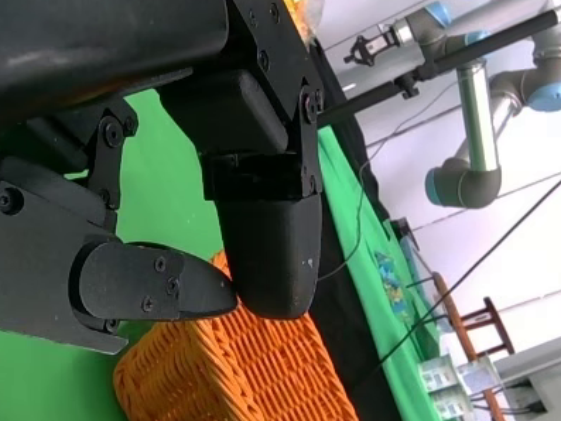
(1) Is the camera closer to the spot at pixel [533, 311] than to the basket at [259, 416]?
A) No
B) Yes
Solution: A
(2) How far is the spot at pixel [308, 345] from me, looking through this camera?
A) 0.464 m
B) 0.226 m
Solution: A
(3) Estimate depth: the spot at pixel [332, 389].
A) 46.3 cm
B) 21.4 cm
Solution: A
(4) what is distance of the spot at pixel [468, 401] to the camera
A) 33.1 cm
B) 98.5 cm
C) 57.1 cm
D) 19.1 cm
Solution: B
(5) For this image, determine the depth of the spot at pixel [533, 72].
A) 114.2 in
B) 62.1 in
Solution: B
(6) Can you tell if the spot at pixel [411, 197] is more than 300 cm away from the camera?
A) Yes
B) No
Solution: B
